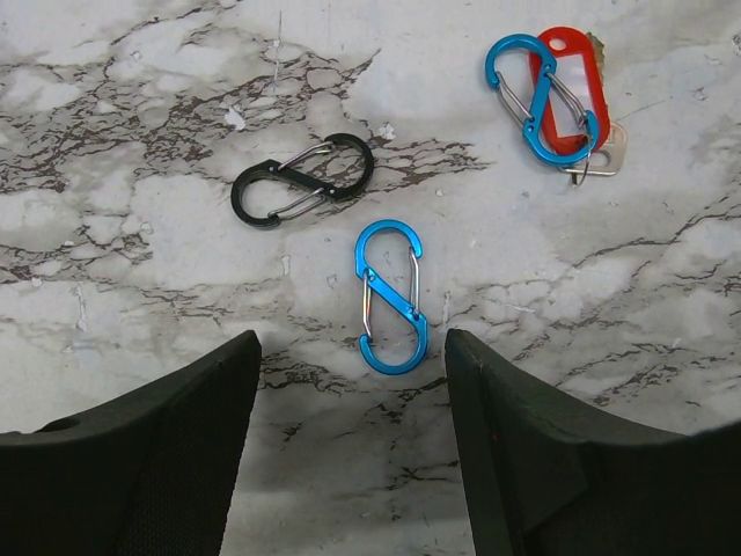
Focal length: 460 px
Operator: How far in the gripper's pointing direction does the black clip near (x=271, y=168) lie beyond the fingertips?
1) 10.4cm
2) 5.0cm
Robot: 2
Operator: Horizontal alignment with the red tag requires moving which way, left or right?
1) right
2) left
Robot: 1
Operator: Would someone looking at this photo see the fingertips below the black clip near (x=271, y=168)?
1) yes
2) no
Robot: 1
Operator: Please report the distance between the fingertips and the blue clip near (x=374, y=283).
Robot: 2.0cm
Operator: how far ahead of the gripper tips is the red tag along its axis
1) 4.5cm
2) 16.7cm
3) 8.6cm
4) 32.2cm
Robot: 3
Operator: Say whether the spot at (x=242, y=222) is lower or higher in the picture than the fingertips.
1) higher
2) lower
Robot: 1
